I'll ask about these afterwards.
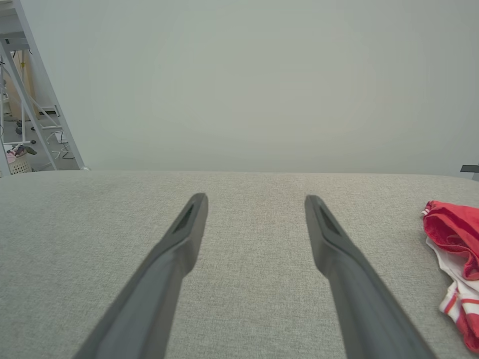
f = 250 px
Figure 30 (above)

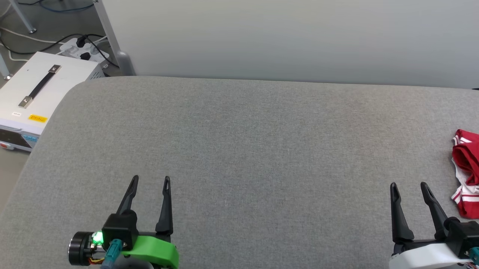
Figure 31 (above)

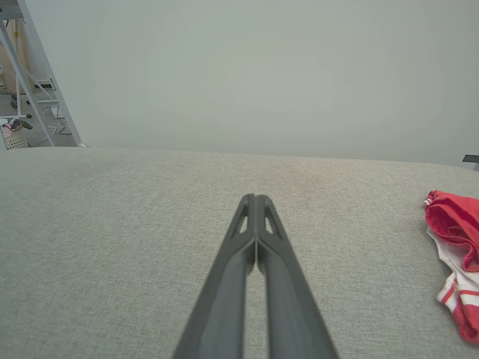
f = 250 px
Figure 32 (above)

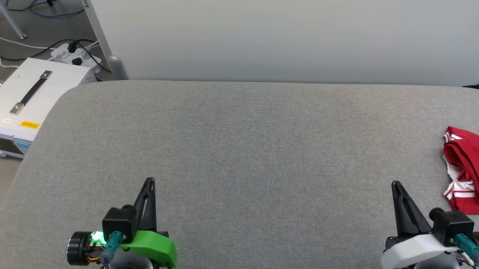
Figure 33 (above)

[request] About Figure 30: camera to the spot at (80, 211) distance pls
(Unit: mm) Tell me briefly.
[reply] Close to 383 millimetres.
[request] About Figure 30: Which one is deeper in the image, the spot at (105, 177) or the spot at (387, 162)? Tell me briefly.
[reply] The spot at (387, 162), by depth.
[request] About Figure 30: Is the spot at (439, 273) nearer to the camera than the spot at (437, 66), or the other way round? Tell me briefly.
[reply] The spot at (439, 273), it seems.
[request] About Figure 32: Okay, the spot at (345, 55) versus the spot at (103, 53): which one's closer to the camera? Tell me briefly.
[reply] The spot at (345, 55), I think.
